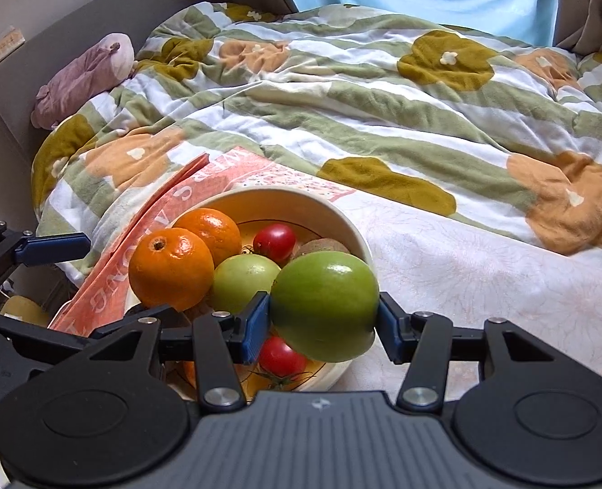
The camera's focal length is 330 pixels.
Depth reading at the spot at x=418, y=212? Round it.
Its depth is about 32 centimeters.

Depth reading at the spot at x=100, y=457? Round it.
Its depth is about 4 centimeters.

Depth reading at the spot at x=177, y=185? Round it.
Its depth is about 37 centimeters.

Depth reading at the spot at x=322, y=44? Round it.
Its depth is about 86 centimeters.

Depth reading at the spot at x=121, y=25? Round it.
Its depth is about 94 centimeters.

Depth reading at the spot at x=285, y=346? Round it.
Its depth is about 21 centimeters.

